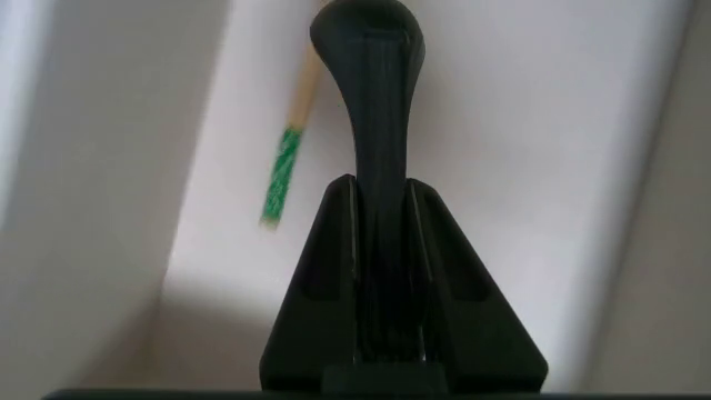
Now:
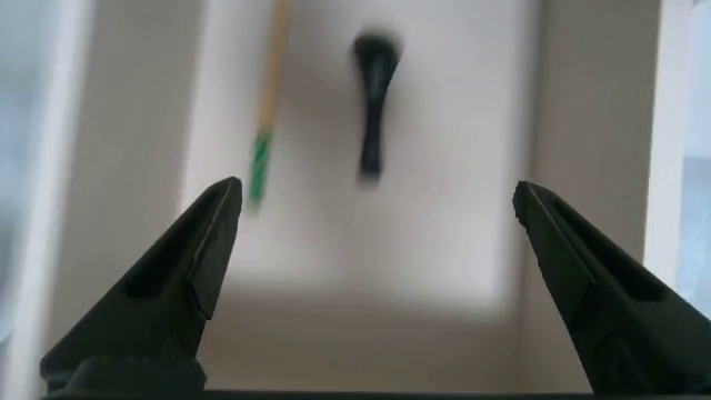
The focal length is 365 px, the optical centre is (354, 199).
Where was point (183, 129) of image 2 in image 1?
[198, 114]
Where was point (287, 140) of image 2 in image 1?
[321, 140]
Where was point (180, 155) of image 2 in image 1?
[191, 145]
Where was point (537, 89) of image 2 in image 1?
[658, 112]
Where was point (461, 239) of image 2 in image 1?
[521, 289]
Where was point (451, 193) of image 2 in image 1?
[517, 231]
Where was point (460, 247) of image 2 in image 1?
[518, 298]
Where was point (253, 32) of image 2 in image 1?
out of view
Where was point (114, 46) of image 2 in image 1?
out of view
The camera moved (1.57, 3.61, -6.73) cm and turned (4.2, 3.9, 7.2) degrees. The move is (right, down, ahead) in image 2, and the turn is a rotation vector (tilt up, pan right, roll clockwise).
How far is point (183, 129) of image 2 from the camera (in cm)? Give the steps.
Same point in image 1: (198, 114)
Lens distortion: small
Without the rotation = (198, 114) rotated by (-4.2, -3.9, -7.2) degrees = (162, 161)
Shift in y = 161 - 129 = 32 px
Pixels from centre = 161 - 199 = -38 px
Depth = (focal length · move down - pixels from centre · move ahead) / shift = (365 · 3.61 - (-38) · (-6.73)) / 32 = (1317.65 - 255.74) / 32 = 1061.91 / 32 = 33.2 cm
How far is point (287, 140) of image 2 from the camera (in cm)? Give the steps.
Same point in image 1: (321, 140)
Lens distortion: small
Without the rotation = (321, 140) rotated by (-4.2, -3.9, -7.2) degrees = (291, 173)
Shift in y = 173 - 140 = 33 px
Pixels from centre = 173 - 199 = -26 px
Depth = (focal length · move down - pixels from centre · move ahead) / shift = (365 · 3.61 - (-26) · (-6.73)) / 33 = (1317.65 - 174.98) / 33 = 1142.67 / 33 = 34.6 cm
